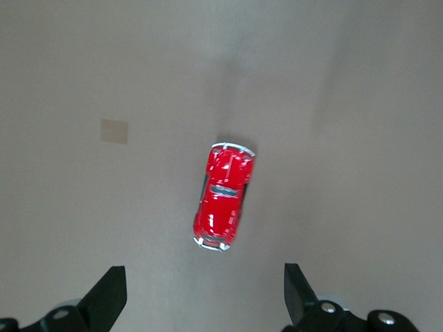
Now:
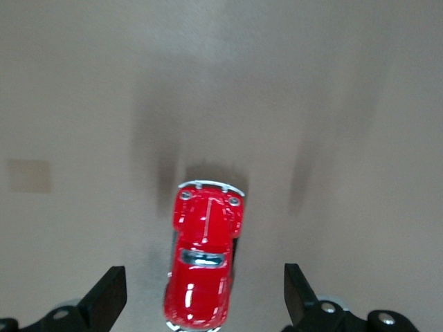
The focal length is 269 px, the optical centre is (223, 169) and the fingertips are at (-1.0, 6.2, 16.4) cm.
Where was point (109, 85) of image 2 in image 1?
[173, 75]
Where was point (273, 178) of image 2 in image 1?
[276, 146]
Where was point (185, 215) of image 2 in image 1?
[214, 165]
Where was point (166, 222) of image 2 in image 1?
[200, 171]
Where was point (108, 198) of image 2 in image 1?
[164, 151]
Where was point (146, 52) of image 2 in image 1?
[199, 56]
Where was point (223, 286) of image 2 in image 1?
[234, 215]
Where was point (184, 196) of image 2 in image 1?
[215, 152]
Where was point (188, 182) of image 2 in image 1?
[218, 143]
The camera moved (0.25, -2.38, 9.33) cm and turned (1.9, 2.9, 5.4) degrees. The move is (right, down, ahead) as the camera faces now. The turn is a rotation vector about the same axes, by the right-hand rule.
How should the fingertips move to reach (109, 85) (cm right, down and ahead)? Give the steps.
Same point in image 1: (173, 75)
Lens distortion: small
With the camera's turn undone = (173, 75) rotated by (-1.9, -2.9, -5.4) degrees = (151, 90)
Disparity in x = 151 - 109 = 42 px
Pixels from centre = 151 - 223 = -72 px
Depth = (focal length * move right - pixels from centre * move ahead) / disparity = (269 * 0.25 - (-72) * 9.33) / 42 = (67.25 - (-671.76)) / 42 = 739.01 / 42 = 17.6 cm
Right of the camera = (x - centre x) * depth / focal length = (109 - 223) * 17.6 / 269 = -7.5 cm
Down from the camera = (y - centre y) * depth / focal length = (85 - 169) * 17.6 / 269 = -5.5 cm
Offset = (right, down, depth) - fingertips = (-7.5, -5.5, 17.6) - (-1.0, 6.2, 16.4) = (-6.5, -11.7, 1.2) cm
Between the fingers? no
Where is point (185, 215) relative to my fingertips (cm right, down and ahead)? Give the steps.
Same point in image 1: (214, 165)
Lens distortion: small
With the camera's turn undone = (214, 165) rotated by (-1.9, -2.9, -5.4) degrees = (200, 175)
Disparity in y = 175 - 215 = -40 px
Pixels from centre = 175 - 169 = 6 px
Depth = (focal length * move down - pixels from centre * move ahead) / disparity = (269 * (-2.38) - 6 * 9.33) / (-40) = (-640.22 - 55.98) / (-40) = -696.2 / (-40) = 17.4 cm
Right of the camera = (x - centre x) * depth / focal length = (185 - 223) * 17.4 / 269 = -2.5 cm
Down from the camera = (y - centre y) * depth / focal length = (215 - 169) * 17.4 / 269 = 3.0 cm
Offset = (right, down, depth) - fingertips = (-2.5, 3.0, 17.4) - (-1.0, 6.2, 16.4) = (-1.5, -3.2, 1.0) cm
Between the fingers? no
